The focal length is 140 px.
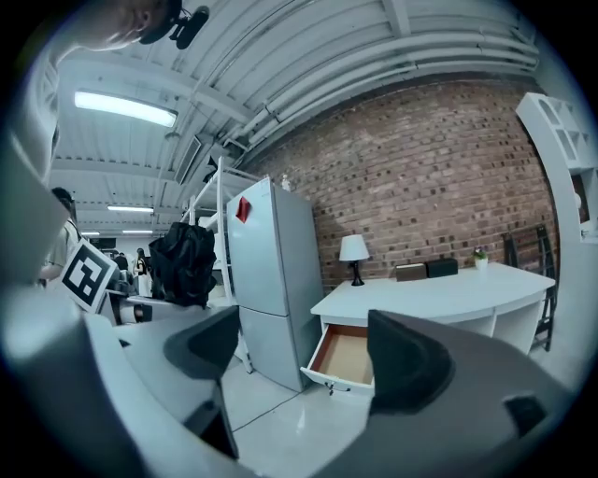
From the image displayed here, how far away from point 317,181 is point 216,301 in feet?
5.522

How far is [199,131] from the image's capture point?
150.7 centimetres

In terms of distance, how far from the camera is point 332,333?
0.718 meters

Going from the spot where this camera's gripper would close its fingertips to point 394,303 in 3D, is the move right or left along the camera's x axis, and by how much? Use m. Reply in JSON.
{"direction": "right", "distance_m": 0.454}

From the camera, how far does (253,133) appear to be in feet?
5.102

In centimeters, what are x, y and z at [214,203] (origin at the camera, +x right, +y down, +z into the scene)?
(-117.9, -47.1, 172.6)

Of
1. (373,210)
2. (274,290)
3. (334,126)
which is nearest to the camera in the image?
(274,290)

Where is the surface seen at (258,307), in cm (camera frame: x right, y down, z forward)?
(-28.6, 46.9, 87.6)

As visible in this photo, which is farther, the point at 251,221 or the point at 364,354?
the point at 251,221

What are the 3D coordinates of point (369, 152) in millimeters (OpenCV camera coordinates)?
(601, -751, 1052)

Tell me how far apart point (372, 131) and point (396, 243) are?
40.26 inches

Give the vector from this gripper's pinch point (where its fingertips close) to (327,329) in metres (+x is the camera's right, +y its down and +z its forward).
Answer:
(0.152, 0.442, 0.578)

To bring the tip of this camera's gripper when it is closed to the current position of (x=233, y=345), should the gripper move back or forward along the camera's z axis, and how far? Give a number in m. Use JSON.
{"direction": "back", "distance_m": 0.037}

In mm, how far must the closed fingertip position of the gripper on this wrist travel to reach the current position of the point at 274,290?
752

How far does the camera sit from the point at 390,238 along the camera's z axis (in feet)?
3.233

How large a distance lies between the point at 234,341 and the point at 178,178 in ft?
10.446

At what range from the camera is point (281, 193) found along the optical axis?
92.1 cm

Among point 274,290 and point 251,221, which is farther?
point 251,221

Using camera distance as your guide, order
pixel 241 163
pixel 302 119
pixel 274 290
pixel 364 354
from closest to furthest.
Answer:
pixel 364 354 < pixel 274 290 < pixel 302 119 < pixel 241 163

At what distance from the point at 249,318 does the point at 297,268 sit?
53.7cm

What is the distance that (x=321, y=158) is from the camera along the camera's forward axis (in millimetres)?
1309

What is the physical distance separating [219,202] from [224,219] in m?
0.164

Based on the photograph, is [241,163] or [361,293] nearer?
[361,293]

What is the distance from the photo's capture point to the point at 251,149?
1.897 m

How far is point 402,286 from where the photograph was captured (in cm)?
74.8

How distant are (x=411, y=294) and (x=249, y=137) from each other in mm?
2280

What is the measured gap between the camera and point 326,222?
1283mm
